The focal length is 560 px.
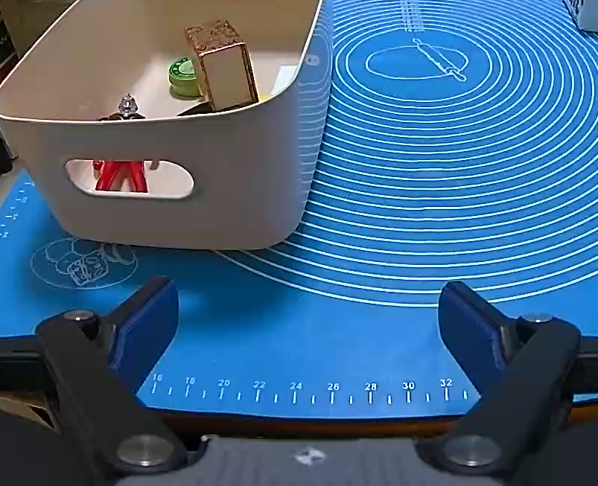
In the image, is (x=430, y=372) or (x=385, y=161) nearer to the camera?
(x=430, y=372)

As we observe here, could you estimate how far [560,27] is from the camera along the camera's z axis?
1.699ft

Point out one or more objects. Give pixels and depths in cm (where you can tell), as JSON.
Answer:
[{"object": "beige bin", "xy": [177, 177]}, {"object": "small brown box", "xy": [223, 64], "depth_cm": 39.1}, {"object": "blue mat", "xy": [497, 146], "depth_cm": 40.1}, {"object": "green round lid", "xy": [183, 76]}]

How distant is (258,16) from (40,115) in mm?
251

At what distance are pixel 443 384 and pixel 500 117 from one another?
243 millimetres

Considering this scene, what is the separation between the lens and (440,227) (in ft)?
1.166

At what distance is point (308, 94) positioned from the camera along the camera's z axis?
0.317 metres

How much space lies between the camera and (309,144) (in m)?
0.342

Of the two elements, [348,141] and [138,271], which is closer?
[138,271]

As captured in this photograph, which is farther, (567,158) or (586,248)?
(567,158)

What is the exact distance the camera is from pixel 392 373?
29.1 centimetres

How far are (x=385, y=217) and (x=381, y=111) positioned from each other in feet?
0.399

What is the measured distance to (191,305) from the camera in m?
0.337

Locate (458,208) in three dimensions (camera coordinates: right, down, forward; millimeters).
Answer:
(107, -22, 364)

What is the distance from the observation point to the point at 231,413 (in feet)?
0.939

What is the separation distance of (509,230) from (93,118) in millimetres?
331

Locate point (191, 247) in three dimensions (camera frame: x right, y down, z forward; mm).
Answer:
(-69, 4, 356)

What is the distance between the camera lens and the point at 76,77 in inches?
15.67
